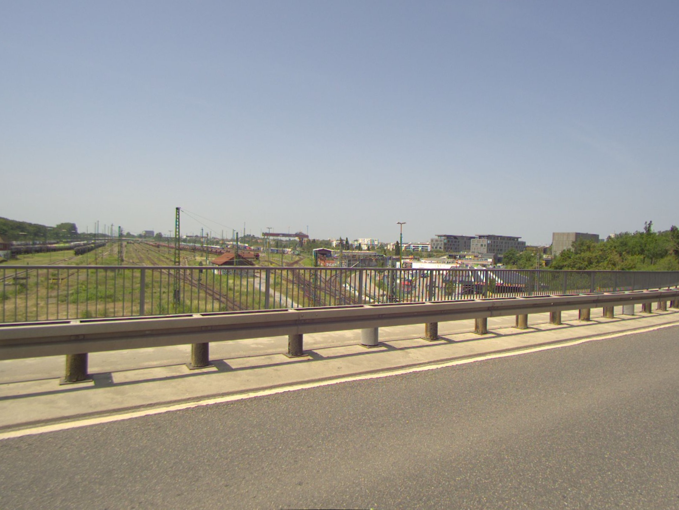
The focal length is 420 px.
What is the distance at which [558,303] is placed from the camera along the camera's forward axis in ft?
29.7

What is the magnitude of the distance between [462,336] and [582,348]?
203 centimetres

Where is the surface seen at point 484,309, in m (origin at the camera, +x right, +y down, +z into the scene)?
(2.65, 0.95, 7.68)

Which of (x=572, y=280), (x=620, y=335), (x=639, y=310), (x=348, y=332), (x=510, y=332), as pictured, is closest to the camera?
(x=348, y=332)

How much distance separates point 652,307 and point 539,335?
772 centimetres

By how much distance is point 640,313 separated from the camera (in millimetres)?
11787

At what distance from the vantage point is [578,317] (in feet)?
33.4

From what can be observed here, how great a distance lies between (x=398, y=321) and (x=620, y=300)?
7.75 m

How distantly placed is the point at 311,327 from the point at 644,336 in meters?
7.36

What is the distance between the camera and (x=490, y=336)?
760cm

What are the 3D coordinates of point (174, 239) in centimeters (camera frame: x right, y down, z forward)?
(-2313, -205, 5808)

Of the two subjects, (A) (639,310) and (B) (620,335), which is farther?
(A) (639,310)

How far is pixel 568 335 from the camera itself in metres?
8.39

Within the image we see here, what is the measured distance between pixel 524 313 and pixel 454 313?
3.83 meters

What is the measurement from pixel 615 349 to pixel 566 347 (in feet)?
2.70

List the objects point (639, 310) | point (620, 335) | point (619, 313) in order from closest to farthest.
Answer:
1. point (620, 335)
2. point (619, 313)
3. point (639, 310)

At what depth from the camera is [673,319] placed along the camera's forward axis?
11.3 metres

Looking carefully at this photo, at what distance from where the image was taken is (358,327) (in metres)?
6.53

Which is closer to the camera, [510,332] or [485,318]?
[510,332]

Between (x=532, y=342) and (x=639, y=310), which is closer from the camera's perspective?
(x=532, y=342)

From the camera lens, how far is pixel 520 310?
27.1ft

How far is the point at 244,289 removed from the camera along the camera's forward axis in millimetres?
78261

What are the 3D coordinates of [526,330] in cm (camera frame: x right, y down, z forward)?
(370, 144, 834)
